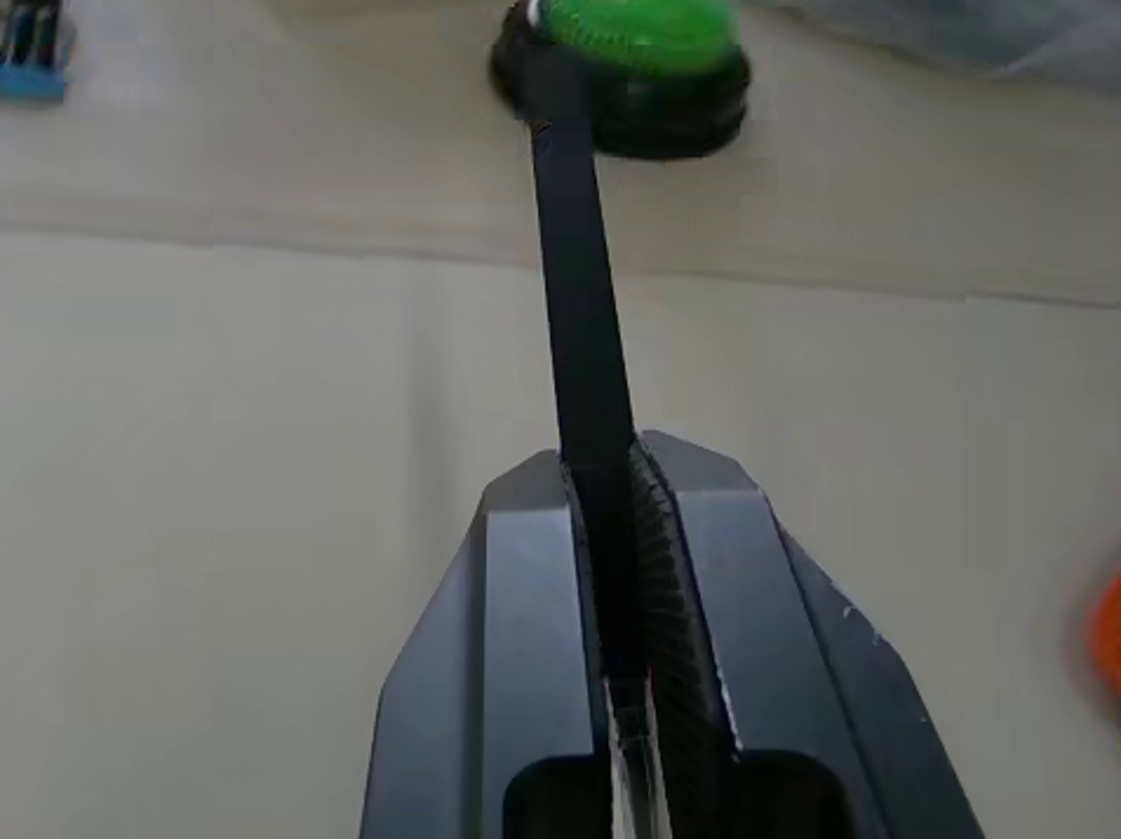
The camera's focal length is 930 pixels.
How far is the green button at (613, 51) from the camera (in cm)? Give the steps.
Physical size ≈ 7.8 cm
Edge pixels: (506, 16), (745, 96)
Apparent size = √((745 - 506)² + (96 - 16)²) = 252 px
Distance = focal length × physical size / apparent size = 930 × 7.8 / 252 = 28.8 cm
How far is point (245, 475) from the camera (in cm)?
17.2
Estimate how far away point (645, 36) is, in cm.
26.2
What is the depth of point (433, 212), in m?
0.237
